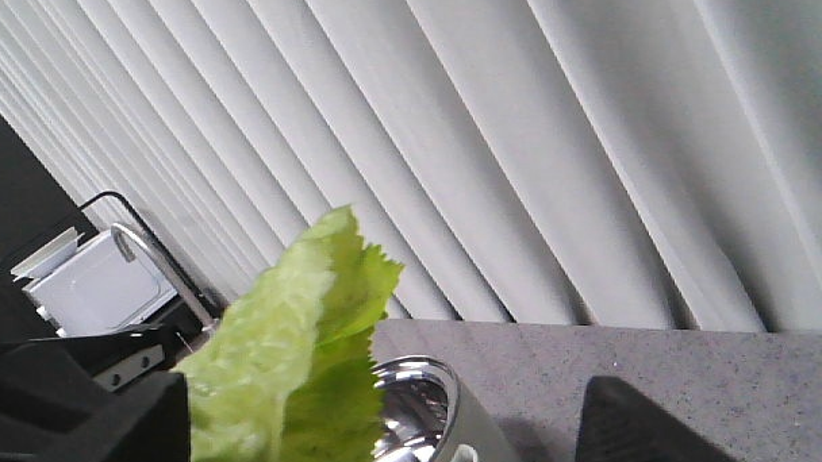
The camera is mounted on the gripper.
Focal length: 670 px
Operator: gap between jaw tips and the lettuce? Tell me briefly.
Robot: Around 3.0 centimeters to the lettuce.
